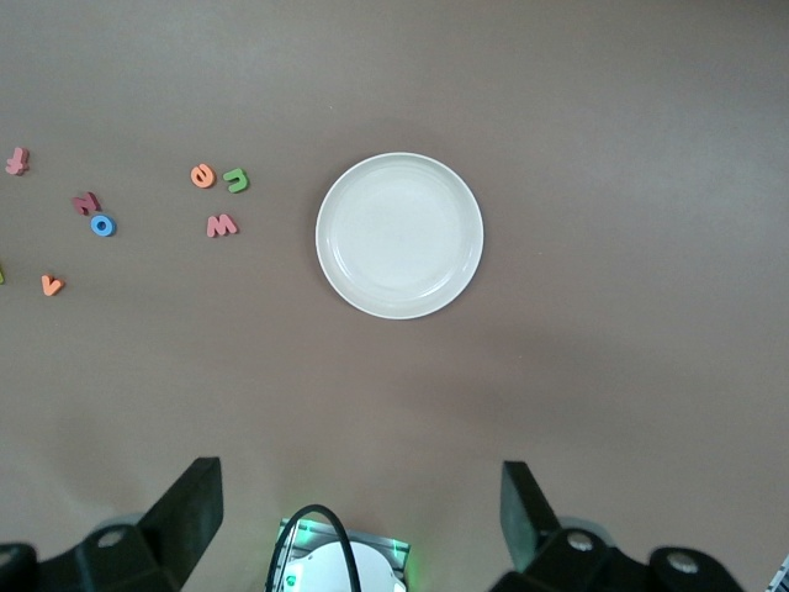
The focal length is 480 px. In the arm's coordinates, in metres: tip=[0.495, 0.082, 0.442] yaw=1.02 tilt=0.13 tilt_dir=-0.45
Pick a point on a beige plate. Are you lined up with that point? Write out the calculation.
Beige plate: pixel (400, 236)
Spot straight below the gripper: (380, 259)
Error right in the picture ≈ 0.025 m
Error up in the picture ≈ 0.028 m
Picture right, in the arm's axes = (cos(yaw), sin(yaw)) = (cos(1.02), sin(1.02)) = (0.523, 0.852)
Picture up, in the arm's axes = (-sin(yaw), cos(yaw)) = (-0.852, 0.523)
Move = error right · picture right + error up · picture up = 0.025 · (0.523, 0.852) + 0.028 · (-0.852, 0.523) = (-0.011, 0.036) m
Target = tip + move = (0.495, 0.082) + (-0.011, 0.036) = (0.484, 0.118) m
Length of the move = √((-0.011)² + 0.036²) = 0.038 m
Lined up (within 0.02 m)? 0.038 ≥ 0.02, so no
